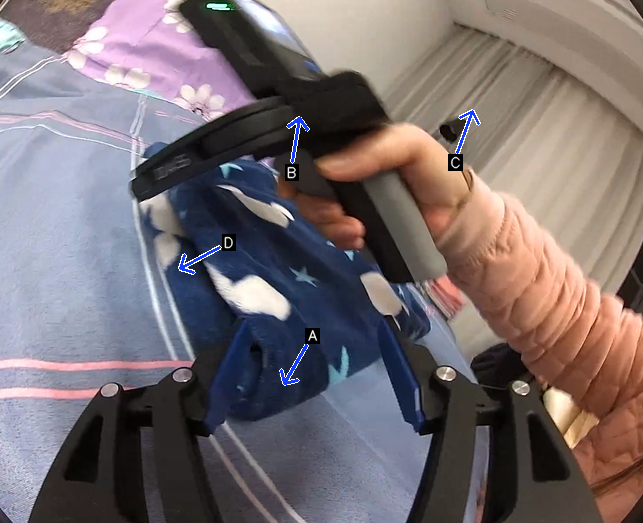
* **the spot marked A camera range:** 13.5 centimetres
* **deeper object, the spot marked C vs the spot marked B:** the spot marked C
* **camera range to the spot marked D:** 16.1 centimetres
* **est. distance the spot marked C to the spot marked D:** 182.4 centimetres
